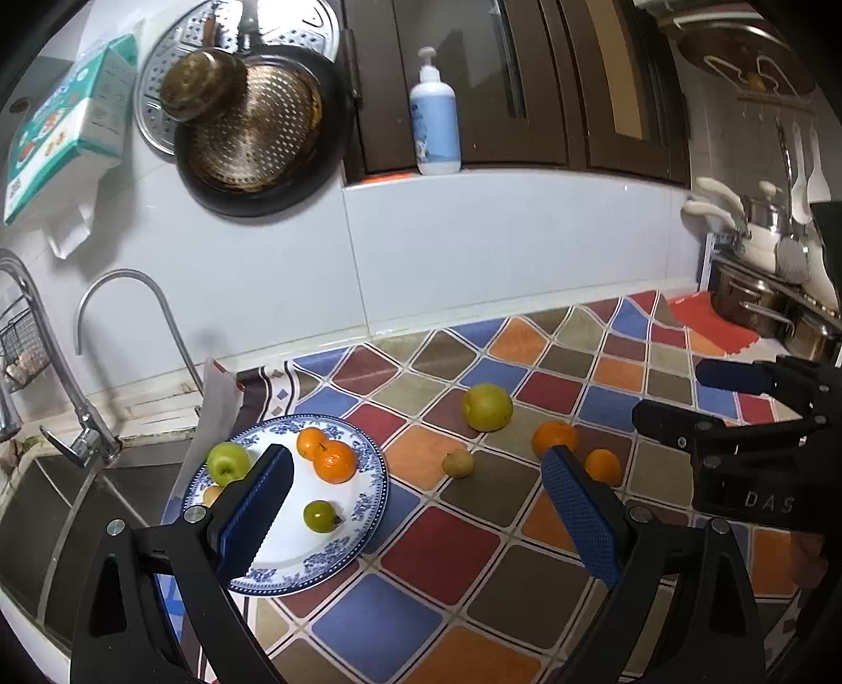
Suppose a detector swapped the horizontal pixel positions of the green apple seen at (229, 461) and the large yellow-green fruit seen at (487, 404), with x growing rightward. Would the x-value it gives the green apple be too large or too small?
Too large.
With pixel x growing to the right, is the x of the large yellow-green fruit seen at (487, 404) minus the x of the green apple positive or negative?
Positive.
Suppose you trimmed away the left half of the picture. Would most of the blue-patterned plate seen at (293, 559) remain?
No.
